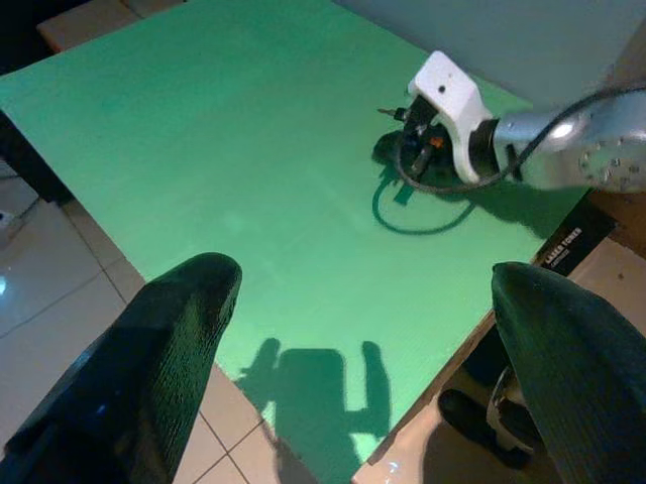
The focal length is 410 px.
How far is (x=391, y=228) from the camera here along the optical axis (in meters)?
0.384

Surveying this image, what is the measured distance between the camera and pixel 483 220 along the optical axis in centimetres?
38.9

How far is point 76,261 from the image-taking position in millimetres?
949

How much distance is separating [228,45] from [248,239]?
0.310m

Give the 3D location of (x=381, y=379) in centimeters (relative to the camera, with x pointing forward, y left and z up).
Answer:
(31.2, -4.1, -10.2)

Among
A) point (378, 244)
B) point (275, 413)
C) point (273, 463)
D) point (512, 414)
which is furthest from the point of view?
point (273, 463)

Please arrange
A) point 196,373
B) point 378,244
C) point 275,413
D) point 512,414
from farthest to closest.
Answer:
point 512,414 > point 378,244 > point 275,413 > point 196,373

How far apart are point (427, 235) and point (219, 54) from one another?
361 mm

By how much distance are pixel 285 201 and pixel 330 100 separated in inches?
6.20

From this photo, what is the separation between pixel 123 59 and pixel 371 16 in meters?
0.342

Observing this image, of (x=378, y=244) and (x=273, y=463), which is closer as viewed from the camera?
(x=378, y=244)

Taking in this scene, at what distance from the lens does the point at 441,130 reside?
375 millimetres

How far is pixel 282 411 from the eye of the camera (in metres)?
0.298

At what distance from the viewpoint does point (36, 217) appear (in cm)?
100.6

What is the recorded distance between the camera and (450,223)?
15.26 inches

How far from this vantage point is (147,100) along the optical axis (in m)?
0.474

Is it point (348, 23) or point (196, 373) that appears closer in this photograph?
point (196, 373)

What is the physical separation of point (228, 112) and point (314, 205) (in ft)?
0.544

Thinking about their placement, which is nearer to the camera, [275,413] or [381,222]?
[275,413]

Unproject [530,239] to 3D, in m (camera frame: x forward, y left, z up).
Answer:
(0.380, -0.188, 0.006)

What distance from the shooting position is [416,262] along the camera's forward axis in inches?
14.41

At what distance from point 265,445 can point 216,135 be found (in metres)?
0.602

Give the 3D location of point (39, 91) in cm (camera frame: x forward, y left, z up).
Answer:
(47.7, 33.6, 18.2)
